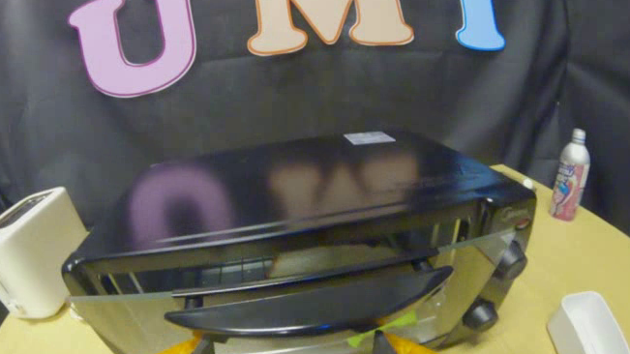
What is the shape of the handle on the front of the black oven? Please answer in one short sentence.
The handle is a long bar with a curved, bow-like shape.
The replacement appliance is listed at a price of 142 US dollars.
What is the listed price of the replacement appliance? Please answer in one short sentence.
The listed price of the replacement appliance is 142 US dollars.
Tell me the distance from the camera to the toaster oven near [307, 241]. I need it in cm. Roughly is fine.
~16 cm.
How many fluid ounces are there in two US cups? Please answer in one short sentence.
There are 16 US fluid ounces in two US cups.
What distance is there between the knobs near [508, 258] and the toaster oven near [307, 241] in cm? Roughly is fine.
~15 cm.
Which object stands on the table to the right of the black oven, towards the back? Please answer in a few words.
A pink and silver bottle
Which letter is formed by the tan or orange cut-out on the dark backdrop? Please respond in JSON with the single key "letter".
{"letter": "M"}
whether the white toaster near [24, 250] is farther from the viewer than the point at [240, 142]
Yes or no?
No.
